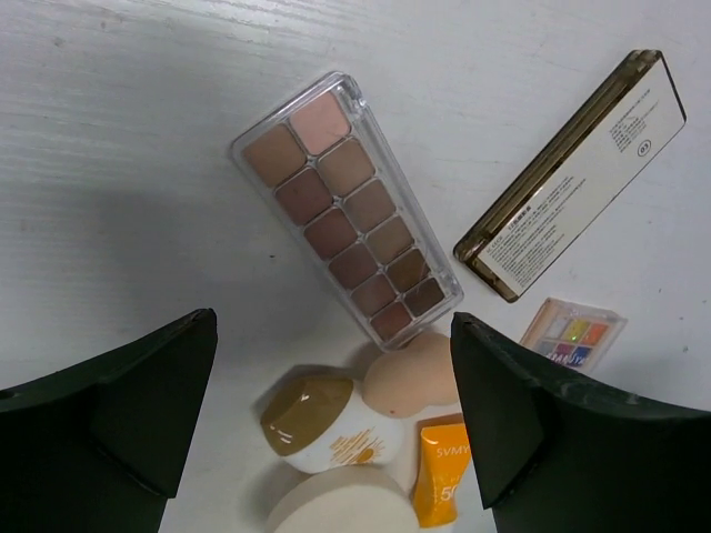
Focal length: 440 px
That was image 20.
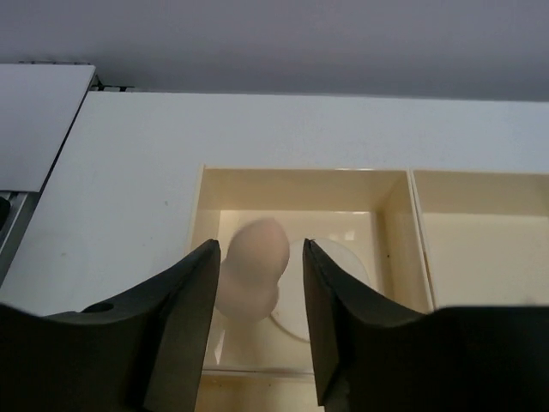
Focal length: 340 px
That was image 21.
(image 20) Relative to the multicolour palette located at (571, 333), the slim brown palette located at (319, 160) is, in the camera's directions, 6.2 inches left, 3.4 inches up and 4.2 inches back.
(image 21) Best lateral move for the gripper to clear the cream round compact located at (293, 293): left.
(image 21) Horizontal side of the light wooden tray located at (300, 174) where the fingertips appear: left
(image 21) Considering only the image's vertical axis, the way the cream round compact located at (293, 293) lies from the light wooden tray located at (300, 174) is down.
